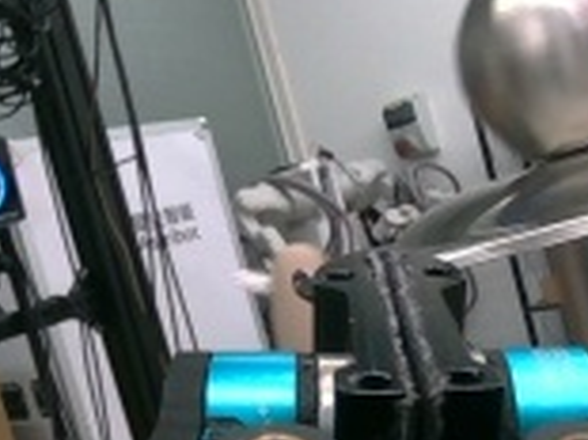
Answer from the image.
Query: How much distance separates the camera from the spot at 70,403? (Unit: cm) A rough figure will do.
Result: 141 centimeters.
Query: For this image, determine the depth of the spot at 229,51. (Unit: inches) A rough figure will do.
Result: 141 inches.
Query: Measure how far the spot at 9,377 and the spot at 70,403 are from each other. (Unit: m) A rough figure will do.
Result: 0.79 meters.
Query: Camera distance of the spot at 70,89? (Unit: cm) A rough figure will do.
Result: 137 centimeters.
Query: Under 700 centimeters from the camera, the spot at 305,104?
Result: Yes.
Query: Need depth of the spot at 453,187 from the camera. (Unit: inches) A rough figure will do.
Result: 130 inches.
